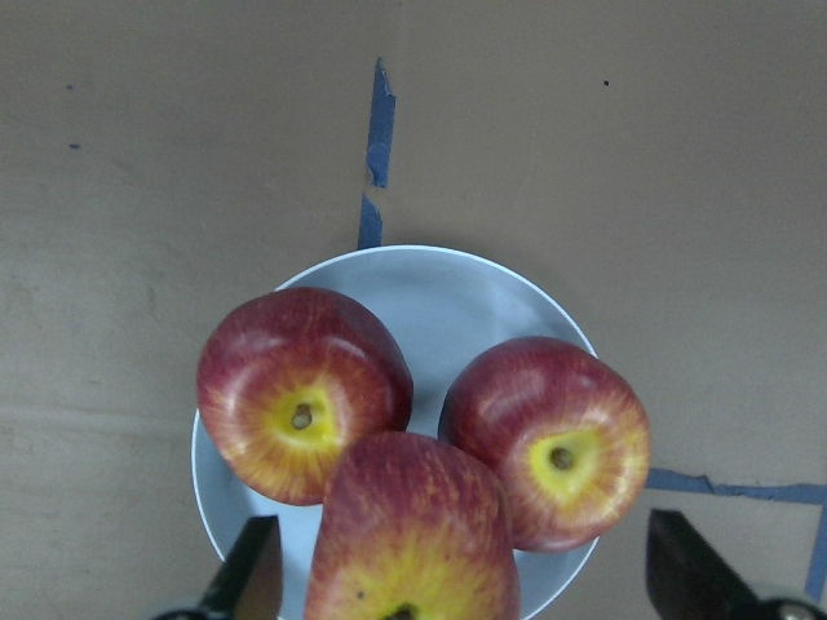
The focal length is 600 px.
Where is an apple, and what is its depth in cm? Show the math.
Position in the image: (303, 373)
Edge pixels: (221, 454), (377, 318)
Apparent size = sqrt((377 - 221)^2 + (454 - 318)^2) = 207 px
Actual size ≈ 7.1 cm
Depth = focal length * actual size / apparent size = 600 * 7.1 / 207 = 20.6 cm
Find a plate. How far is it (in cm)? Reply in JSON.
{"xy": [446, 302], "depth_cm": 26.0}
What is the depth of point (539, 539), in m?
0.205
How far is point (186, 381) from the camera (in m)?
0.268
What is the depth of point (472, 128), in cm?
25.9
